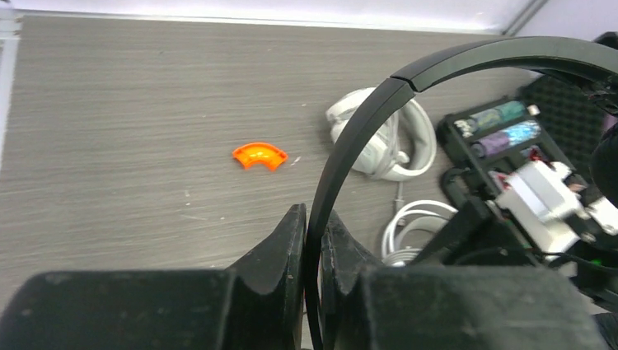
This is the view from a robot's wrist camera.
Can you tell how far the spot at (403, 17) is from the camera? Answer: 85.8 cm
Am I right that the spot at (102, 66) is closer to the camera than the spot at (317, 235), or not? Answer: no
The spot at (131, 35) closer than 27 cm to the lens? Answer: no
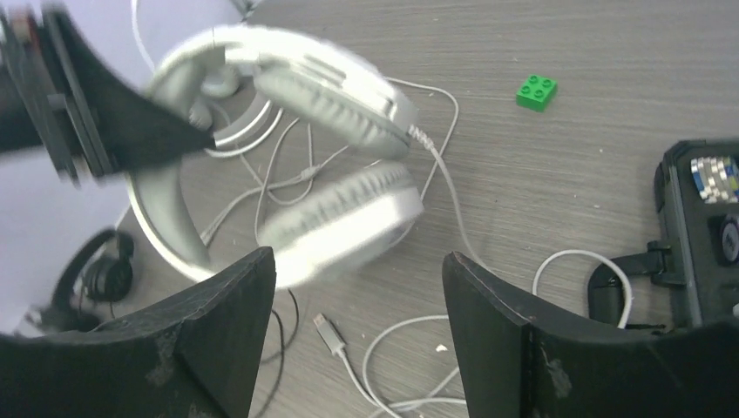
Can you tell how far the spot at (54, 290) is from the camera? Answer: 60.2 cm
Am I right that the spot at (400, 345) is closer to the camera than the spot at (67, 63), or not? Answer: no
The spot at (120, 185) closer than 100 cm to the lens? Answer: yes
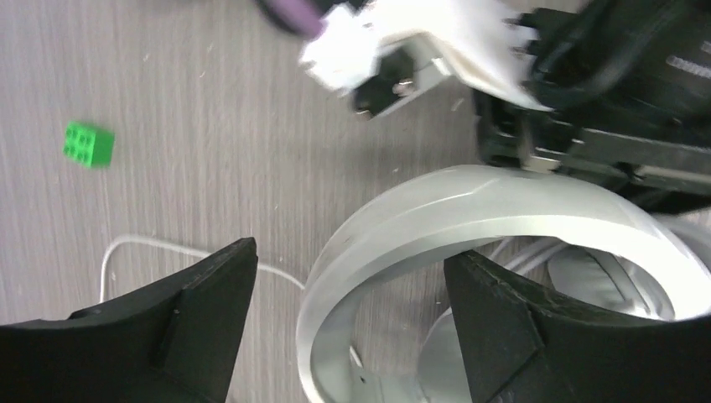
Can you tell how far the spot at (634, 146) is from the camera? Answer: 11.3 cm
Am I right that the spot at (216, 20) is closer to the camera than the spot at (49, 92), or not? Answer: yes
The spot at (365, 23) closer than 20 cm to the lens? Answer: yes
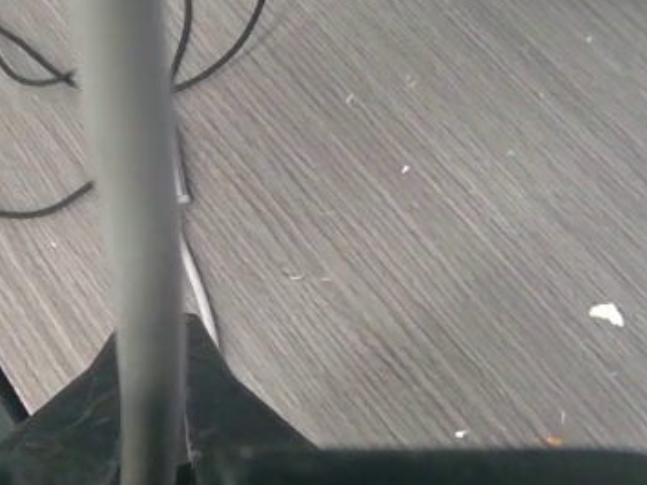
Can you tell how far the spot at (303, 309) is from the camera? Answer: 29.5 cm
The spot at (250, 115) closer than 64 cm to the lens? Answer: yes
